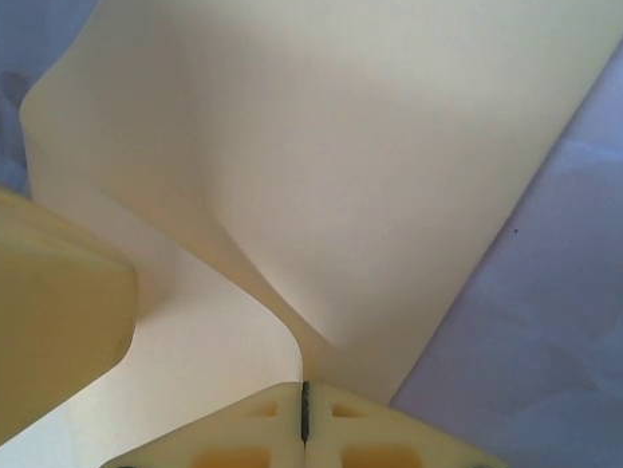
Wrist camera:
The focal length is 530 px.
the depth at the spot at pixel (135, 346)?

111 mm

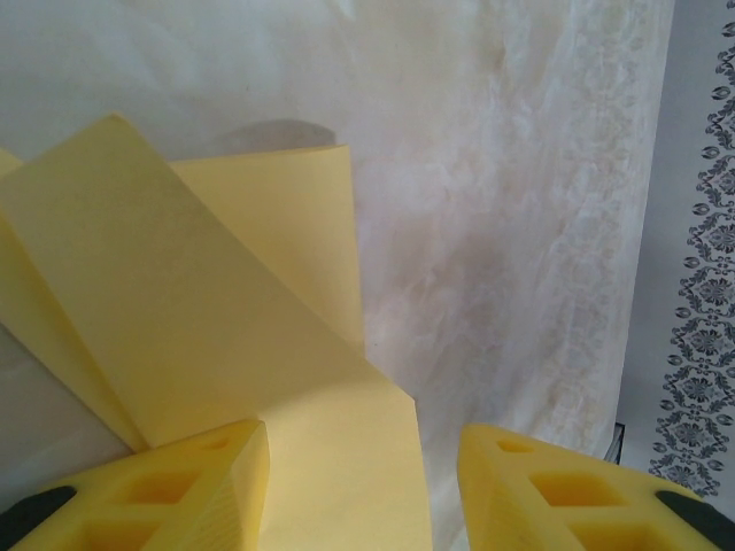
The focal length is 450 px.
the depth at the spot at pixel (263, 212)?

88 mm

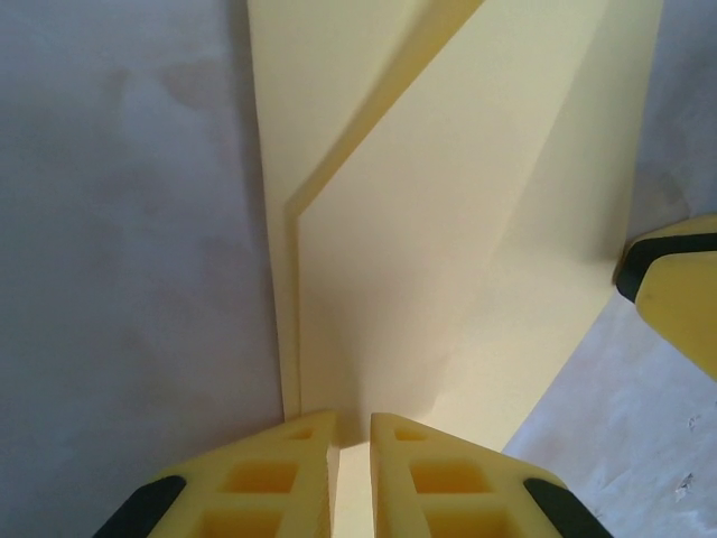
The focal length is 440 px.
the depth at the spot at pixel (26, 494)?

71 mm

